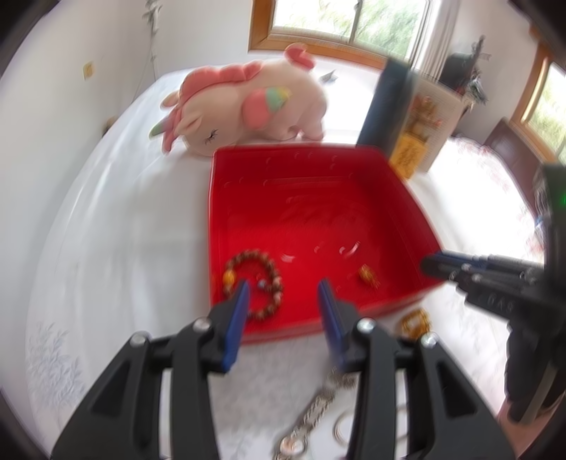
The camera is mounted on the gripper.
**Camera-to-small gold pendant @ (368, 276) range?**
24.7 cm

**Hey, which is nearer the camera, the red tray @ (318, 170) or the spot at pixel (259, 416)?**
the spot at pixel (259, 416)

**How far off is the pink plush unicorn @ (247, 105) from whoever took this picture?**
27.6 cm

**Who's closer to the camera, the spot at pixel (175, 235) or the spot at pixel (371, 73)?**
the spot at pixel (175, 235)

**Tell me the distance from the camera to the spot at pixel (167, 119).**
26.7 cm

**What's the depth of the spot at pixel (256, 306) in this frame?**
21.9 cm

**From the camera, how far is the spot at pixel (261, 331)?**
14.7 cm

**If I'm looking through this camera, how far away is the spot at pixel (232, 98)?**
27.2 cm

